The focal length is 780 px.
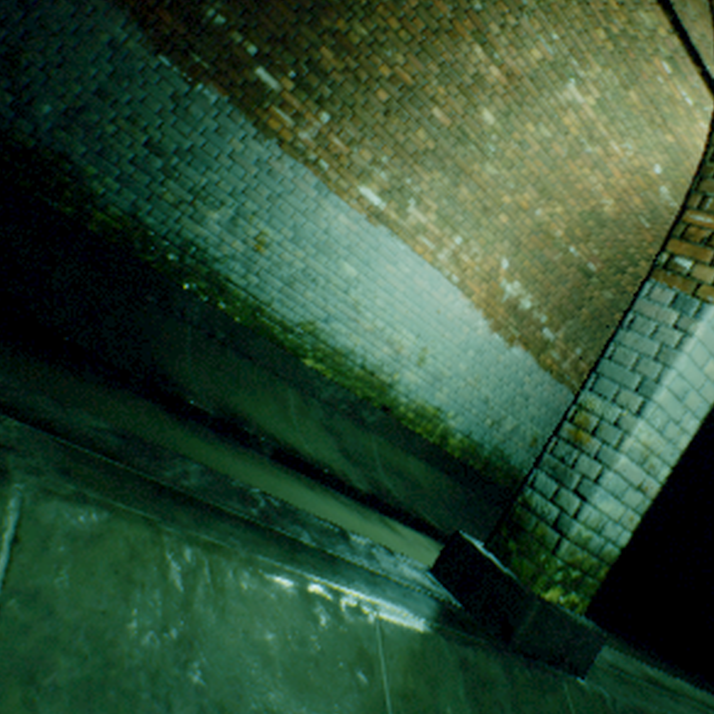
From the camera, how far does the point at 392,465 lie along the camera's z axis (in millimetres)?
8948

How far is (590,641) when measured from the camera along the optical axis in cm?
372

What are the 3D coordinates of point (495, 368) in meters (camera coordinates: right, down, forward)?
(1.80, 0.11, 9.89)

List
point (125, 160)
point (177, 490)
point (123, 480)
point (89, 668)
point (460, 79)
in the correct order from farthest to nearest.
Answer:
point (460, 79) > point (125, 160) > point (177, 490) > point (123, 480) > point (89, 668)

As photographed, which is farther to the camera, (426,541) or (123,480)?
(426,541)

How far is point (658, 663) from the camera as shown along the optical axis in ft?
32.8

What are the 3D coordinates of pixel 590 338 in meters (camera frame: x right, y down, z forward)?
(3.26, -0.27, 10.49)

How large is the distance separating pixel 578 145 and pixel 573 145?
0.05 metres

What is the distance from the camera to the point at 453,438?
9986 mm

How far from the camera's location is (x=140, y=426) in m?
5.38

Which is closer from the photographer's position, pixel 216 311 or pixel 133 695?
pixel 133 695

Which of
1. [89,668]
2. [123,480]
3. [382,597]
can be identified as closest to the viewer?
[89,668]

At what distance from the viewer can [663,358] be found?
3.59 meters

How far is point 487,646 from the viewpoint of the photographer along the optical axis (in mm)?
3271

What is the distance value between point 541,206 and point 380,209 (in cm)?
205

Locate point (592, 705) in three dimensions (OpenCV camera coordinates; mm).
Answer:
(1088, 1555, 3608)

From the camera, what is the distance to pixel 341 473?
756 cm

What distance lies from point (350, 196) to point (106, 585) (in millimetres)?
6372

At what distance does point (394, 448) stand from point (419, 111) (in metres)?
3.81

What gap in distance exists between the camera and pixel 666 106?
6967mm

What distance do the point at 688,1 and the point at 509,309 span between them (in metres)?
4.74

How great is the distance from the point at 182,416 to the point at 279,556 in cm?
380

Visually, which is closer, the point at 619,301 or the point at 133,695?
the point at 133,695
